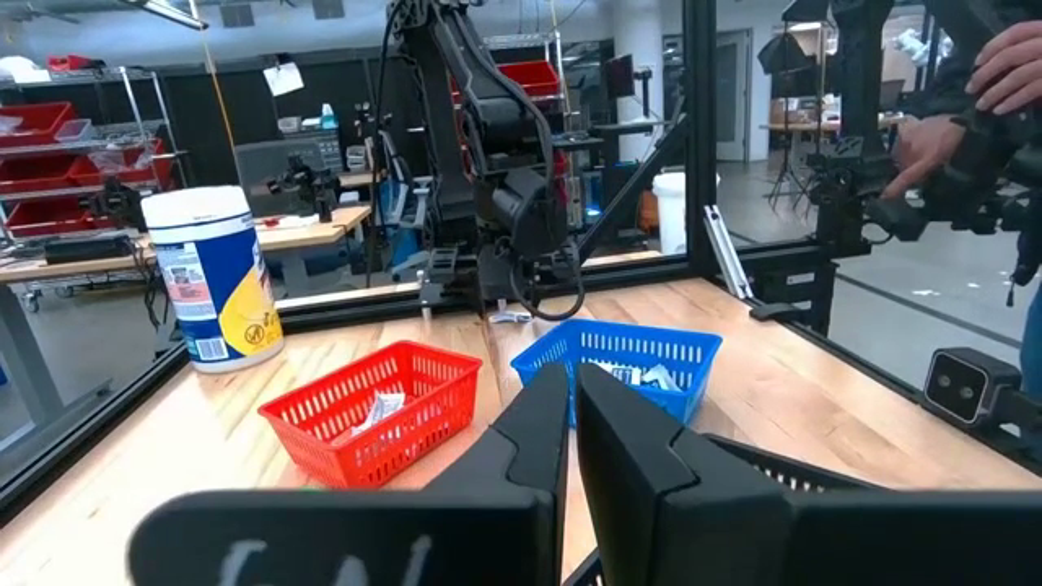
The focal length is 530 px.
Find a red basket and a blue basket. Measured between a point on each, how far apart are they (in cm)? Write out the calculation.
Red basket: at (313, 415), depth ≈ 43.7 cm
Blue basket: at (583, 341), depth ≈ 51.8 cm
Gap across the image ≈ 24.0 cm
Depth gap = 51.8 - 43.7 = 8.1 cm
Total distance = sqrt(gap across the image^2 + depth gap^2) = sqrt(24.0^2 + 8.1^2) = 25.3 cm
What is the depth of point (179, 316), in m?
0.602
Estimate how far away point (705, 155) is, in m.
0.756
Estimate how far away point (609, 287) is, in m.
0.778
